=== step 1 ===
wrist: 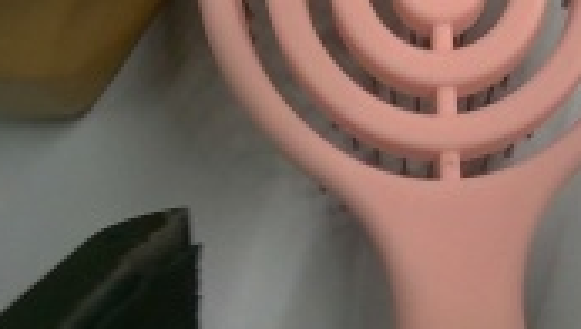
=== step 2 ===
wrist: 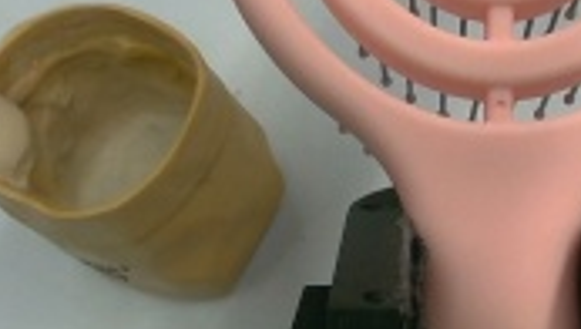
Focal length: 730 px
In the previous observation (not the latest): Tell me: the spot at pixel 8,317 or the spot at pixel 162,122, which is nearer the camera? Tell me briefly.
The spot at pixel 8,317, by the look of it.
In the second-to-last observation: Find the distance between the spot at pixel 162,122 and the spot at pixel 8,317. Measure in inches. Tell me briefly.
About 3.0 inches.
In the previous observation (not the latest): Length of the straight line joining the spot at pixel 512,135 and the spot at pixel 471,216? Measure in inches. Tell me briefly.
Estimated: 0.6 inches.
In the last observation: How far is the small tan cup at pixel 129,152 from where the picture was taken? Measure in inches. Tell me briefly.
Maybe 10.9 inches.
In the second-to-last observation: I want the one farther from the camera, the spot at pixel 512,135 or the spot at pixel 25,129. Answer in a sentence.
The spot at pixel 25,129 is farther.
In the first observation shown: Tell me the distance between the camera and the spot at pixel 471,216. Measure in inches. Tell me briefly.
Estimated at 4.3 inches.
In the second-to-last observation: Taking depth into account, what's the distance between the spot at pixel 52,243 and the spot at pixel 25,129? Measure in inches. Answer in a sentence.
They're about 0.9 inches apart.
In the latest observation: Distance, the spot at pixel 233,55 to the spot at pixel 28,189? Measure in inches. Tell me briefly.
approx 4.6 inches
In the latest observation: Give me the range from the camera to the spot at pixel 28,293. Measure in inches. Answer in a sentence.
The depth is 11.5 inches.
